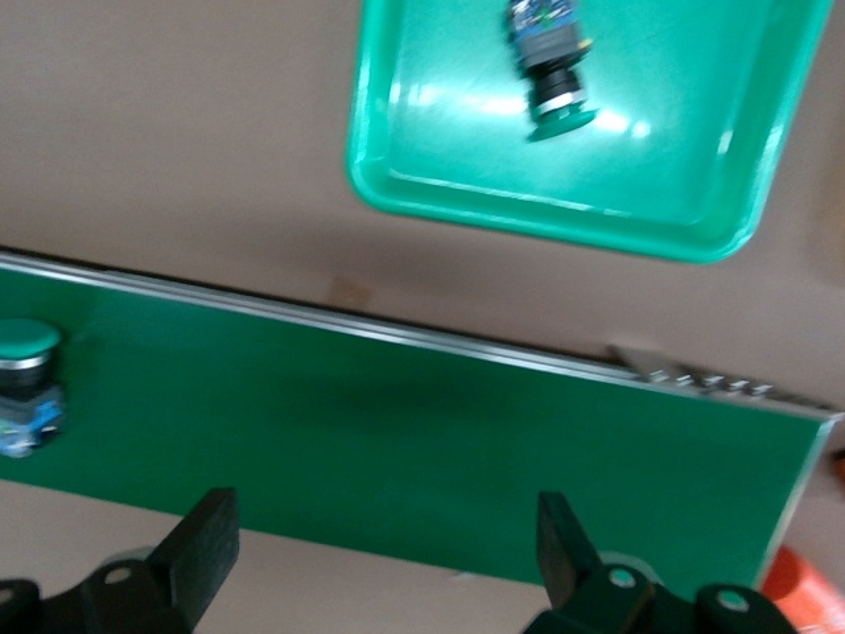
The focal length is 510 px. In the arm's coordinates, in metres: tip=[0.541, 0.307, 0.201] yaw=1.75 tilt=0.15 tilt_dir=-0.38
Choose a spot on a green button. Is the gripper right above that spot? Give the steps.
Green button: pixel (24, 337)
Spot straight below the gripper: (423, 366)
Gap right in the picture ~ -0.231 m
Gap up in the picture ~ 0.019 m
Picture right, in the arm's axes = (cos(yaw), sin(yaw)) = (cos(1.75), sin(1.75)) = (-0.178, 0.984)
Picture up, in the arm's axes = (-sin(yaw), cos(yaw)) = (-0.984, -0.178)
Move = gap right * picture right + gap up * picture up = -0.231 * (-0.178, 0.984) + 0.019 * (-0.984, -0.178) = (0.022, -0.231) m
Target = tip + move = (0.541, 0.307) + (0.022, -0.231) = (0.563, 0.076) m
Distance to move = sqrt(0.022**2 + (-0.231)**2) = 0.232 m
Lined up (within 0.02 m)? 0.232 >= 0.02, so no
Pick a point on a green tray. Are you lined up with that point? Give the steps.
Green tray: pixel (693, 85)
Spot straight below the gripper: (423, 366)
Gap right in the picture ~ 0.162 m
Gap up in the picture ~ 0.161 m
Picture right, in the arm's axes = (cos(yaw), sin(yaw)) = (cos(1.75), sin(1.75)) = (-0.178, 0.984)
Picture up, in the arm's axes = (-sin(yaw), cos(yaw)) = (-0.984, -0.178)
Move = gap right * picture right + gap up * picture up = 0.162 * (-0.178, 0.984) + 0.161 * (-0.984, -0.178) = (-0.187, 0.131) m
Target = tip + move = (0.541, 0.307) + (-0.187, 0.131) = (0.354, 0.438) m
Distance to move = sqrt((-0.187)**2 + 0.131**2) = 0.228 m
Lined up (within 0.02 m)? 0.228 >= 0.02, so no
